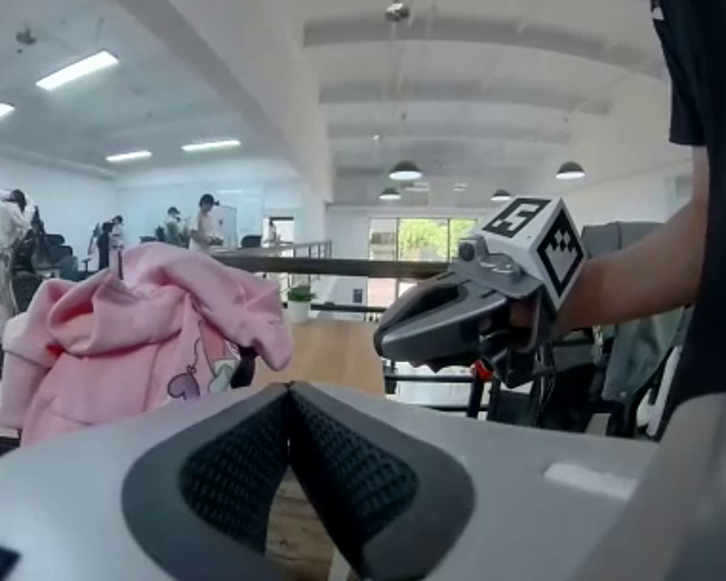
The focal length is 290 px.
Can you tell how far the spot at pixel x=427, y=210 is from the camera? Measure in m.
5.71
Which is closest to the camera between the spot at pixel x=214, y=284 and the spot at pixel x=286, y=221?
spot at pixel x=214, y=284
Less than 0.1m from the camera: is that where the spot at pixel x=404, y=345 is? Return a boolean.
false
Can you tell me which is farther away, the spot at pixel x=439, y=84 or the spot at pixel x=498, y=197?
spot at pixel x=498, y=197
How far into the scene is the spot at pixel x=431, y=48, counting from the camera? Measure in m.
2.91
